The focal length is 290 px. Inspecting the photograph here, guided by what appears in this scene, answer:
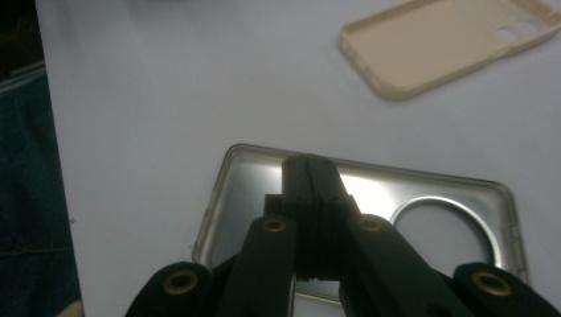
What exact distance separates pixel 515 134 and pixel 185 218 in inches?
8.61

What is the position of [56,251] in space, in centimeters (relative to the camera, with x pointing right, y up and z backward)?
(-16.5, -6.9, -21.1)

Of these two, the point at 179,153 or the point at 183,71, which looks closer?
the point at 179,153

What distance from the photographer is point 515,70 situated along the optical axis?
214 millimetres

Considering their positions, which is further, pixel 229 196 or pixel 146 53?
pixel 146 53

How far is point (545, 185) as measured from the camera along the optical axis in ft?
0.56

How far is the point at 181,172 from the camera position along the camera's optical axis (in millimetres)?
184

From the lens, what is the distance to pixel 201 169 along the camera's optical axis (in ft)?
0.60

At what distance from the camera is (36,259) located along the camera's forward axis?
0.21 metres

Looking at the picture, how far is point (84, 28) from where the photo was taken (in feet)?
0.82

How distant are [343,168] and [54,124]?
20.5 cm

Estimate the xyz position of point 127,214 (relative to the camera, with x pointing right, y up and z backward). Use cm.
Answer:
(-9.1, -3.4, -17.2)

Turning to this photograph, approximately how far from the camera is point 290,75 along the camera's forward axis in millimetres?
218

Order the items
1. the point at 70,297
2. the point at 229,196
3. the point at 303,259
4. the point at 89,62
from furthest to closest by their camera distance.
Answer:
the point at 89,62
the point at 70,297
the point at 229,196
the point at 303,259

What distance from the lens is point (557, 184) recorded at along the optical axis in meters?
0.17

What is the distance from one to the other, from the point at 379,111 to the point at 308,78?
2.24 inches

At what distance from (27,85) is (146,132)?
15.2 cm

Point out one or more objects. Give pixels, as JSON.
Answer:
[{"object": "clear case", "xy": [424, 192]}]
